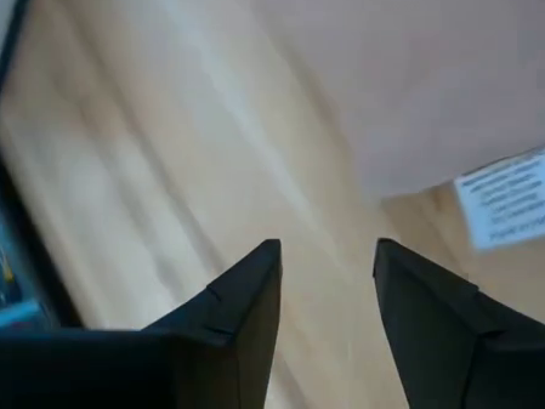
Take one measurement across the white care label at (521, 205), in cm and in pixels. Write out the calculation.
True span ≈ 2.7 cm
Edge pixels: (507, 159), (531, 237)
Span in pixels = √((531 - 507)² + (237 - 159)²) = 82 px
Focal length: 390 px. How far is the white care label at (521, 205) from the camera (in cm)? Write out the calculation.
Distance = focal length · true span / span in pixels = 390 · 2.7 / 82 = 12.8 cm
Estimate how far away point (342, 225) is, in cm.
17.2
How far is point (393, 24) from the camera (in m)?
0.143
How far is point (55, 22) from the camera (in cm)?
27.6
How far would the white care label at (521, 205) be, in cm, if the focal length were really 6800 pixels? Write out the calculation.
Distance = focal length · true span / span in pixels = 6800 · 2.7 / 82 = 223.9 cm
